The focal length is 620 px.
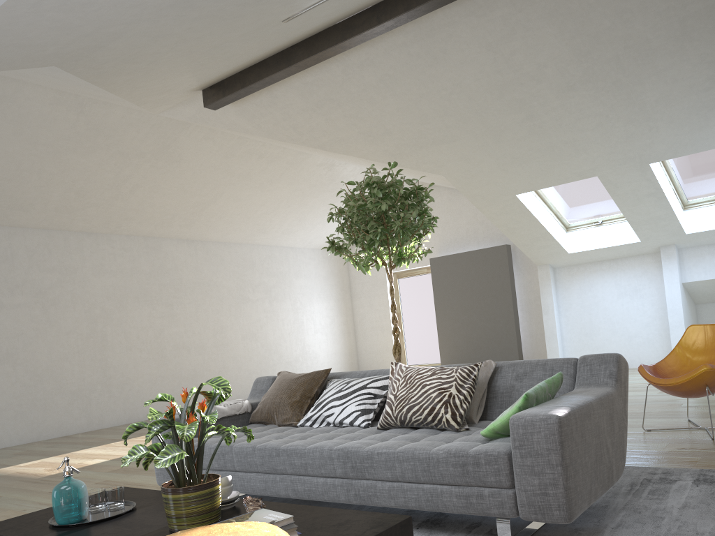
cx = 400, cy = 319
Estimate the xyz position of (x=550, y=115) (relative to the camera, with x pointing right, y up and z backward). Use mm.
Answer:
(1546, 2100, -6379)

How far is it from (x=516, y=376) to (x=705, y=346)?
216 centimetres

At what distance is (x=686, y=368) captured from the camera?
4.55m

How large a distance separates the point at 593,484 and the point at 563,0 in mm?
4185

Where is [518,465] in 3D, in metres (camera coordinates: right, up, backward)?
(0.44, -0.54, -2.31)

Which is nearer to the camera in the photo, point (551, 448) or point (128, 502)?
point (551, 448)

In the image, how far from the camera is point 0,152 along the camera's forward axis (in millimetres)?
6690

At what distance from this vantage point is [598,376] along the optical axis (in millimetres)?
2897

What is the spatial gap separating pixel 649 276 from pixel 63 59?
780 cm

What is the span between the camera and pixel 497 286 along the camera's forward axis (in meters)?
11.0

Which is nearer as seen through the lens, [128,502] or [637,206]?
[128,502]

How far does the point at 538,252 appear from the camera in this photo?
9.41 meters

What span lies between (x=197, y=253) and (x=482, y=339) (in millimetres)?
5151

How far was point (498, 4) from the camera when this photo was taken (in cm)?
513

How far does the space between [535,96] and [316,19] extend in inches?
90.8

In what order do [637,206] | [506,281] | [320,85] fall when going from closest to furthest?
1. [320,85]
2. [637,206]
3. [506,281]

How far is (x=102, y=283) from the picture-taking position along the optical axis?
29.0 feet

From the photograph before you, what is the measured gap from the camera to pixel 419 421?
2997 mm

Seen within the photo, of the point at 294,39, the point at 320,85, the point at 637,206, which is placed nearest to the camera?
the point at 294,39

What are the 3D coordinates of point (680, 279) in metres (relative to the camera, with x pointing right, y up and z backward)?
(3.94, 0.56, -8.73)

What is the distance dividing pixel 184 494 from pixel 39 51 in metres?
2.88

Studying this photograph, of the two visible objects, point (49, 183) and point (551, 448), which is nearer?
point (551, 448)

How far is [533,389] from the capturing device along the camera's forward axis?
2526 millimetres
